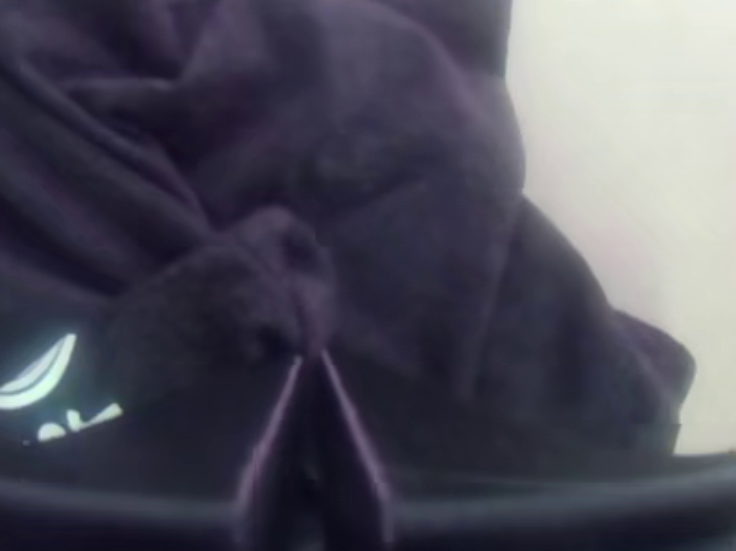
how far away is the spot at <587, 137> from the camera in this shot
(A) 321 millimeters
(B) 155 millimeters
(B)
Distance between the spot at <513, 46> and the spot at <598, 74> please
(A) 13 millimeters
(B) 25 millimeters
(B)
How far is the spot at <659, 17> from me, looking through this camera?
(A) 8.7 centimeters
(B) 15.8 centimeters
(B)
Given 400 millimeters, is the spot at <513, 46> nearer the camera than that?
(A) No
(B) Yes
(B)
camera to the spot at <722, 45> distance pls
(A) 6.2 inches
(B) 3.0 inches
(A)
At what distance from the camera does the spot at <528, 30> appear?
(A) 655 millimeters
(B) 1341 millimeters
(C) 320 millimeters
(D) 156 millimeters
(D)
